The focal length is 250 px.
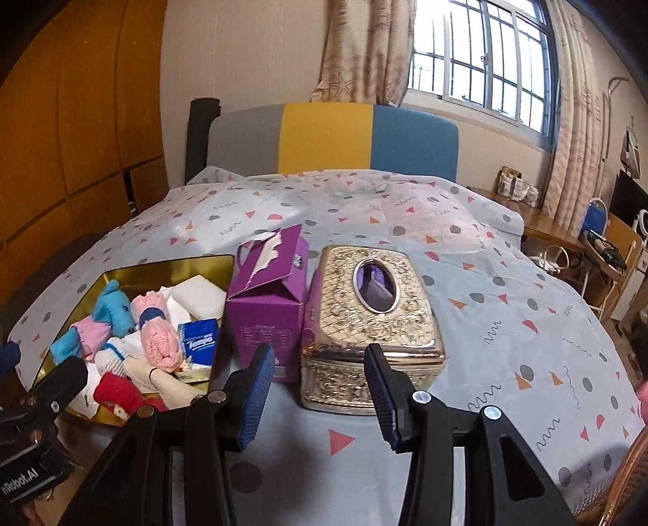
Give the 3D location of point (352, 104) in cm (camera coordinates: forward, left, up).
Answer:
(85.9, -14.9, 76.5)

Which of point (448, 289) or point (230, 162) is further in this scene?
point (230, 162)

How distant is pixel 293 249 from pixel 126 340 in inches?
9.25

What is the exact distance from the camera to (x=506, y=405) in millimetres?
217

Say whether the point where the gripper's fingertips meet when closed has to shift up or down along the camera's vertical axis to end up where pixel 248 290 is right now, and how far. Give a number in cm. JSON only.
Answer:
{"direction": "up", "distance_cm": 3.0}

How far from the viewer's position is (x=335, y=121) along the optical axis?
87.5cm

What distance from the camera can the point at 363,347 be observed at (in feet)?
0.59

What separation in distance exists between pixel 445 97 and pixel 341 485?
156.5 centimetres

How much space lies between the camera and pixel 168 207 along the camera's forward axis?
794 millimetres

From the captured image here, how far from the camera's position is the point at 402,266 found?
0.884 ft

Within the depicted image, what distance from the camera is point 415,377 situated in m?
0.18

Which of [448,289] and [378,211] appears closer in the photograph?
[448,289]

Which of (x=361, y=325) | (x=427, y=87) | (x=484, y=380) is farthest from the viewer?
(x=427, y=87)

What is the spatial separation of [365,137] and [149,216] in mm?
892

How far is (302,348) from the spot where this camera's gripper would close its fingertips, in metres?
0.07

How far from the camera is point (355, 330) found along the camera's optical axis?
7.47 inches

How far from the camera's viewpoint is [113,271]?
0.34 m

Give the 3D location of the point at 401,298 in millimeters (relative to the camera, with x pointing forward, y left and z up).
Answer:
(224, -79, -15)

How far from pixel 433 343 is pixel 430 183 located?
0.78 meters

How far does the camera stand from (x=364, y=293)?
0.747 ft

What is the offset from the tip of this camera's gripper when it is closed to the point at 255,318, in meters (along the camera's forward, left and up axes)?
(0.070, 0.053, 0.007)

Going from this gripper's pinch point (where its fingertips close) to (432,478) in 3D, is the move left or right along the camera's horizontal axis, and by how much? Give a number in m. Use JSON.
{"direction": "right", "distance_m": 0.027}

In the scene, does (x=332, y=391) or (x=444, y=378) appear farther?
(x=444, y=378)

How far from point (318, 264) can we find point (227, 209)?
44.8cm

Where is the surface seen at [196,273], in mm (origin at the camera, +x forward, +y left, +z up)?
(375, 201, 15)

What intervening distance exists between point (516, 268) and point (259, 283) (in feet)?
2.00

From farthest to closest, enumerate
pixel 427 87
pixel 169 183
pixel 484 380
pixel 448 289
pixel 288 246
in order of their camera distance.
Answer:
1. pixel 169 183
2. pixel 427 87
3. pixel 448 289
4. pixel 484 380
5. pixel 288 246
